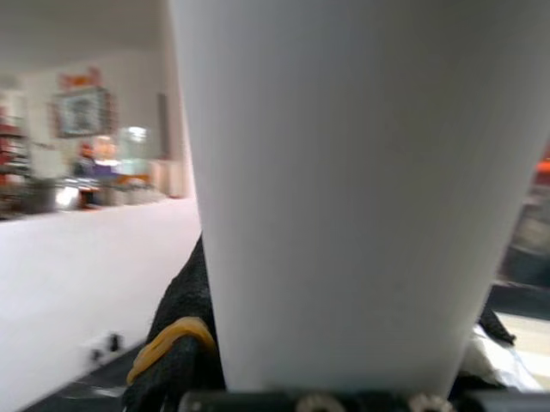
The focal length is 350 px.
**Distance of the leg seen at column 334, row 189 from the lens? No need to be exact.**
roughly 5 centimetres

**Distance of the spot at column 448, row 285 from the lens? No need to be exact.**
roughly 6 centimetres

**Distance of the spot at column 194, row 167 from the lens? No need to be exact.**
roughly 6 centimetres

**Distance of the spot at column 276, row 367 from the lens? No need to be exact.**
roughly 6 centimetres

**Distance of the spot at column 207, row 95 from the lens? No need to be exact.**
roughly 5 centimetres

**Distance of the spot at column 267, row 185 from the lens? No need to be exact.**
roughly 5 centimetres

